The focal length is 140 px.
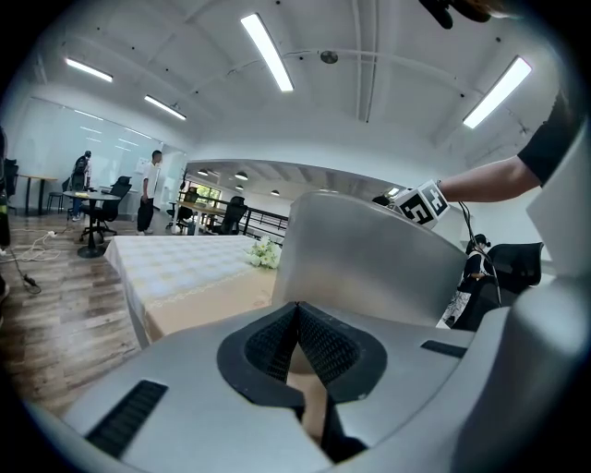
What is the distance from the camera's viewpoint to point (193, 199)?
3.316 meters

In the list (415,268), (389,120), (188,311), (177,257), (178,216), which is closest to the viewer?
(415,268)

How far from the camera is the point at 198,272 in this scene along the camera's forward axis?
0.368 metres

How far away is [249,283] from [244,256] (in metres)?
0.257

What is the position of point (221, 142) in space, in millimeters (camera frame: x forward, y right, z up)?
(3640, -2336, 2903)

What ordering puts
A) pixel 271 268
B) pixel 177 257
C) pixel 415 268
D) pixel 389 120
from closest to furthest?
1. pixel 415 268
2. pixel 177 257
3. pixel 271 268
4. pixel 389 120

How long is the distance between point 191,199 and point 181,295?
414.7 centimetres

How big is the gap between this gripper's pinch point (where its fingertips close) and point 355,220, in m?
0.088

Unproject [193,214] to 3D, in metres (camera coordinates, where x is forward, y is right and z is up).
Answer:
(3.468, -2.911, 0.571)

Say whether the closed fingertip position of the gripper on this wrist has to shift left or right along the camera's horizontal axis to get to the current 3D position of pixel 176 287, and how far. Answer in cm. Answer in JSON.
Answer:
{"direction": "left", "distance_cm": 29.4}

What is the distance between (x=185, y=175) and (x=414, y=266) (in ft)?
20.091

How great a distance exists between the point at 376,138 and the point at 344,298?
367.2cm

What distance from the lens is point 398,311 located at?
132mm

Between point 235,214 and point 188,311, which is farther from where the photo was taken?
point 235,214

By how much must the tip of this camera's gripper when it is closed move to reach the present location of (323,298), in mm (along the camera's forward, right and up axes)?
(34, 23, -17)

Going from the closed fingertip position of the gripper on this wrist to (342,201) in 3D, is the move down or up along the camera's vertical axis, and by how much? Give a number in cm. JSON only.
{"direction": "up", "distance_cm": 8.6}

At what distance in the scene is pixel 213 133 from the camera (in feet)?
12.124

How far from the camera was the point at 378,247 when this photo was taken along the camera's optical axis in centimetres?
13.1

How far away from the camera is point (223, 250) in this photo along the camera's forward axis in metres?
0.626

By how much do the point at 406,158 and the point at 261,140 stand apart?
352.9 centimetres

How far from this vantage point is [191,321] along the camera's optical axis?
0.646 feet

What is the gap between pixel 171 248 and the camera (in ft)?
1.468

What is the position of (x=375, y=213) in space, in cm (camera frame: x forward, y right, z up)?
(12.9, 8.0, 2.1)

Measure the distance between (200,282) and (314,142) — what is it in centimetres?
350.2

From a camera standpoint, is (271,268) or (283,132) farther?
(283,132)

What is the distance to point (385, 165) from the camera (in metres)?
2.497

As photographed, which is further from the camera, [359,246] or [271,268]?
[271,268]
